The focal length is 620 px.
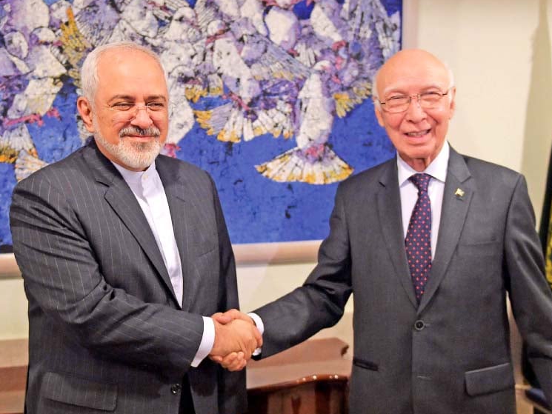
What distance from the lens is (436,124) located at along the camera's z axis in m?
1.88

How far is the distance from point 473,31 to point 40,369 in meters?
2.29

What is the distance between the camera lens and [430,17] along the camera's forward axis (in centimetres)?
277

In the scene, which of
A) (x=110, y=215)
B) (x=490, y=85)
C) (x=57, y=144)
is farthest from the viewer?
(x=490, y=85)

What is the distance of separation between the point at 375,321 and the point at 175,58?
1317 millimetres

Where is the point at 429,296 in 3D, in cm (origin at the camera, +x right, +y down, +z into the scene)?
(43, 25, 175)

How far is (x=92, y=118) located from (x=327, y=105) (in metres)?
1.19

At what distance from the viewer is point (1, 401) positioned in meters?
2.11

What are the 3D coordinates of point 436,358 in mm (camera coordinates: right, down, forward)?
(456, 430, 1755)

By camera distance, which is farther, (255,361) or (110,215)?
(255,361)

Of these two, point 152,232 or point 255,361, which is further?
point 255,361

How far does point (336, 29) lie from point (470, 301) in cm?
140

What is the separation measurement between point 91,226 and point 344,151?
1387 millimetres

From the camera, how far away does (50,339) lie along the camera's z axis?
1685 millimetres

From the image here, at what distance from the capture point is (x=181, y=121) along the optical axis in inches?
99.1

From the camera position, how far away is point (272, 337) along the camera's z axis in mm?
2019

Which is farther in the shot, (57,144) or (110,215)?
(57,144)

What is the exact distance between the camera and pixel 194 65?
2.49 m

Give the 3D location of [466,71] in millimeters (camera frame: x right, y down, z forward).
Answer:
(876, -624, 2840)

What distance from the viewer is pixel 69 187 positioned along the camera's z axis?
169 centimetres

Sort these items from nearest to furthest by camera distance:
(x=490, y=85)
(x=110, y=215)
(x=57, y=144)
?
1. (x=110, y=215)
2. (x=57, y=144)
3. (x=490, y=85)

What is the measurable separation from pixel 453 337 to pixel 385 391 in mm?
252

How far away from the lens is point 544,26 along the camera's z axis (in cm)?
292
